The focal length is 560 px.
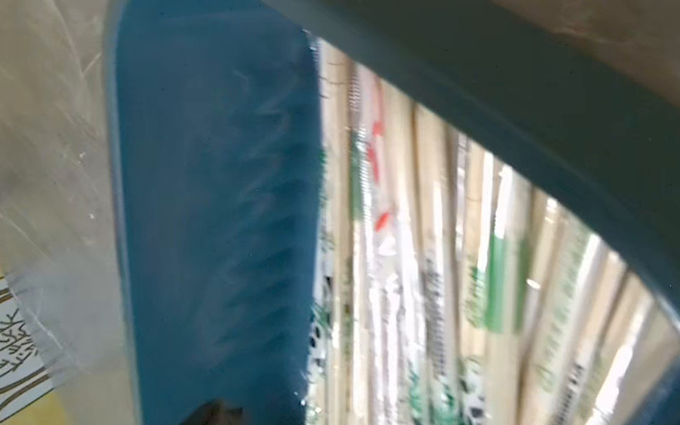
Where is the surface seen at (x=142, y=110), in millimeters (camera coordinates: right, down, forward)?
(-52, -28, 171)

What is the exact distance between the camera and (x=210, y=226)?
209 mm

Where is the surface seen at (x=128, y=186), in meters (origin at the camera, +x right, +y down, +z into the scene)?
(-0.058, -0.009, 0.185)

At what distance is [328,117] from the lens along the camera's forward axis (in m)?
0.170

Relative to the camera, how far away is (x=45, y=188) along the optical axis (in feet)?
1.506

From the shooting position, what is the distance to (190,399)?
0.795ft

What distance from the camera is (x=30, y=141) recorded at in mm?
444

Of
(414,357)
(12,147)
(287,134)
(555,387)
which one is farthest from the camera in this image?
(12,147)

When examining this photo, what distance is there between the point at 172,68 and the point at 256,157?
4.4 centimetres

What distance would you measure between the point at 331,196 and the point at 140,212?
0.185 feet

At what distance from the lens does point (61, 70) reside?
0.362m

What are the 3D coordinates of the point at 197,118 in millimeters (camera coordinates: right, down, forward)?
(-41, -27, 183)

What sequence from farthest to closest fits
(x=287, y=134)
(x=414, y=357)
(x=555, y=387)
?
(x=287, y=134) > (x=414, y=357) > (x=555, y=387)

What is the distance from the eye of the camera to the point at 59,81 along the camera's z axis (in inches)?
14.58

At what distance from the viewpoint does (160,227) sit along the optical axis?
20.0 cm

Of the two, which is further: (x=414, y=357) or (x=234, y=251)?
(x=234, y=251)

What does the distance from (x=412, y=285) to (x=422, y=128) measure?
0.145 ft

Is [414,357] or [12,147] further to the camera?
[12,147]

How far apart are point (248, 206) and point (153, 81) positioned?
0.058 m

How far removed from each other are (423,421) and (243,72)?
0.113 metres

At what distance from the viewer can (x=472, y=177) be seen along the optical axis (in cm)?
13.8

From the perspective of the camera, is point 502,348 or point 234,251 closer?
point 502,348

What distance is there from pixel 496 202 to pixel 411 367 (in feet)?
0.215
